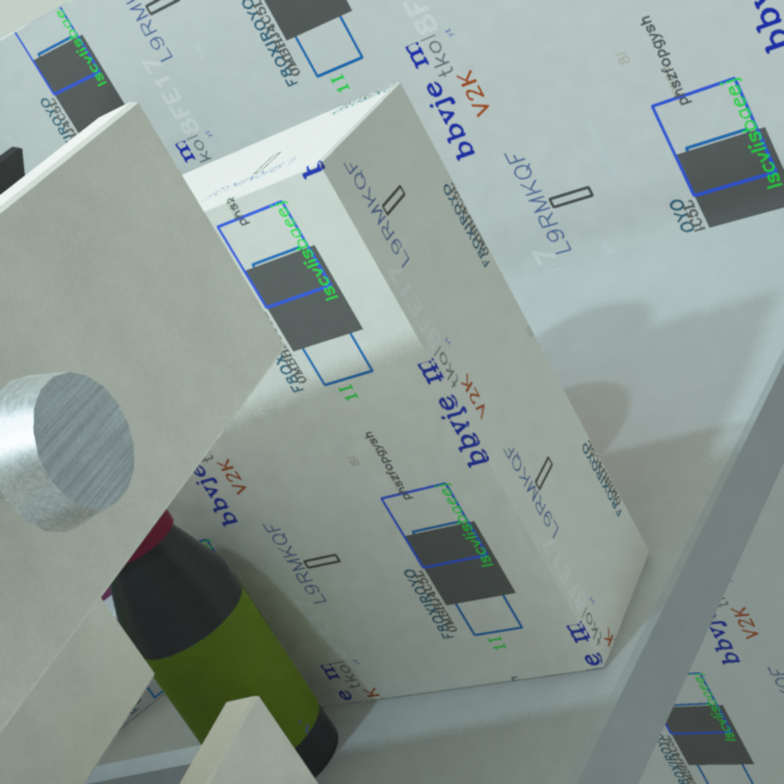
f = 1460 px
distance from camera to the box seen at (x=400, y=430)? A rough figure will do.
47 centimetres
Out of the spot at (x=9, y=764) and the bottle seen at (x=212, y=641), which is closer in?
the spot at (x=9, y=764)
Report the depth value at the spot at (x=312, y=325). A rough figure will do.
46 centimetres
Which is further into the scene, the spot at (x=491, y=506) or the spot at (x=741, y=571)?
the spot at (x=741, y=571)
